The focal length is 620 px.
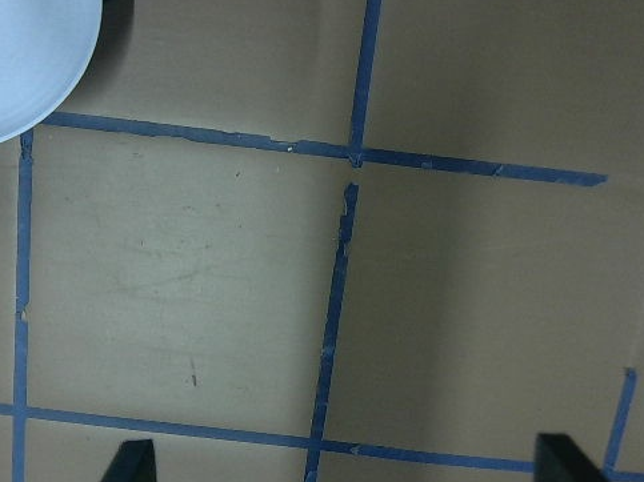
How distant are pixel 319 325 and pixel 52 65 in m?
0.268

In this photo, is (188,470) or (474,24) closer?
(474,24)

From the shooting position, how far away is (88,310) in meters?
0.474

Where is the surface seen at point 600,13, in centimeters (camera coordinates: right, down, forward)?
(19.3, -15.8, 43.6)

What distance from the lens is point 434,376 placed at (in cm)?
49.7

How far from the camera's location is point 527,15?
1.427ft

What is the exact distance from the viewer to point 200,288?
0.473 metres

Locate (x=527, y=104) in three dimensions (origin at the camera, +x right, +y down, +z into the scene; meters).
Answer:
(0.147, -0.098, 0.449)

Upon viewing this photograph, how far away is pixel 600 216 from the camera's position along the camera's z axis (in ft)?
1.541

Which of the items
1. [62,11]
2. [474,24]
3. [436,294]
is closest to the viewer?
[62,11]

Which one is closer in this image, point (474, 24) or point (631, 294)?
point (474, 24)

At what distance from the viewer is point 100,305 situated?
1.555ft

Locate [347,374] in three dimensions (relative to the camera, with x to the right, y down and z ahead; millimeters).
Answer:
(20, 106, 494)

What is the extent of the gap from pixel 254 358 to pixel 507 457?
22.3 cm

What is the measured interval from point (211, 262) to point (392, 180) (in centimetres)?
15.0

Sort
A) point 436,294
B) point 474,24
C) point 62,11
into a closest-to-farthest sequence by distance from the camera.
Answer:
point 62,11 < point 474,24 < point 436,294

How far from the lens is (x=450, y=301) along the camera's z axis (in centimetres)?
48.3

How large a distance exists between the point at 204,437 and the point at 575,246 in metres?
0.326

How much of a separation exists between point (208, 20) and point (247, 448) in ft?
1.097

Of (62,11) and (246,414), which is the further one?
(246,414)

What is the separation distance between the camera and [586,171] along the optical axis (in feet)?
1.514

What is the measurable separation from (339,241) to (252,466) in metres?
0.203

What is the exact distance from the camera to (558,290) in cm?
48.3
